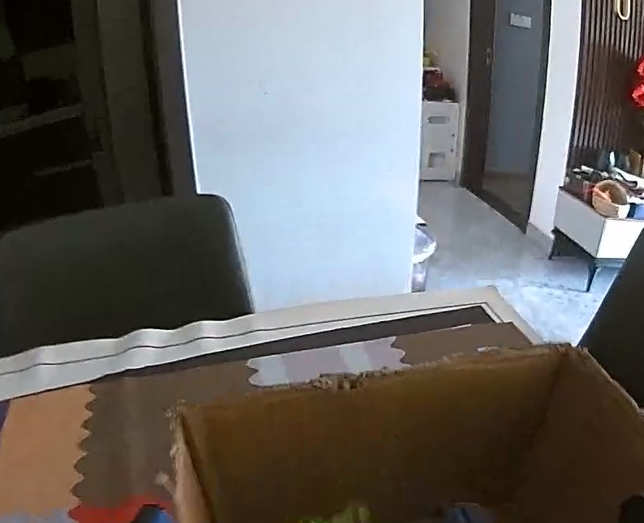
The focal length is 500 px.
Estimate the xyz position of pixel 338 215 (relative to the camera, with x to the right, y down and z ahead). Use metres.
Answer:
(0.046, -0.130, 1.394)

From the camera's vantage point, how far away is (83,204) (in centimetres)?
303.4

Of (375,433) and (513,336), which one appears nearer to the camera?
(375,433)

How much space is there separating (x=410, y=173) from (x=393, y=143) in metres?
0.11

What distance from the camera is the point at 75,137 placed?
2.87 meters

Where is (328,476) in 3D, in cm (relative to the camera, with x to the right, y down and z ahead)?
(0.4, 12.4, 27.0)

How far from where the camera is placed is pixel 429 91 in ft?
11.33

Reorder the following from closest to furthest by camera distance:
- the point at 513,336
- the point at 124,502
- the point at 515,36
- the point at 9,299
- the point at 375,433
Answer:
the point at 375,433, the point at 124,502, the point at 513,336, the point at 9,299, the point at 515,36

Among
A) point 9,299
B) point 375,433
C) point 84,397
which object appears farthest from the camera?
point 9,299

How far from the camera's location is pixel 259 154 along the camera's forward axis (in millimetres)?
1272

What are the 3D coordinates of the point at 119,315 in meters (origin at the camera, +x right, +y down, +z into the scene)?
(-0.278, 0.064, 0.646)

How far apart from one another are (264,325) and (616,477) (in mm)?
418

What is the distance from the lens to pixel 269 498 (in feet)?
0.88

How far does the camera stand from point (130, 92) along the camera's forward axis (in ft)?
4.20

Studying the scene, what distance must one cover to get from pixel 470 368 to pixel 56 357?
0.48m

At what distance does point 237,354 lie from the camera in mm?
522

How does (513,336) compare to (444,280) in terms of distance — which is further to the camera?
(444,280)

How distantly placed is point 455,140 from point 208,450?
3.55 meters

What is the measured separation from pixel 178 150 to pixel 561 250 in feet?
6.57

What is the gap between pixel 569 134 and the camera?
87.66 inches

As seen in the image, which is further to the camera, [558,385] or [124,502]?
[124,502]

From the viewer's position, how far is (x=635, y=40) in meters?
1.99

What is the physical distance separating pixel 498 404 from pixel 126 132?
135.9 cm
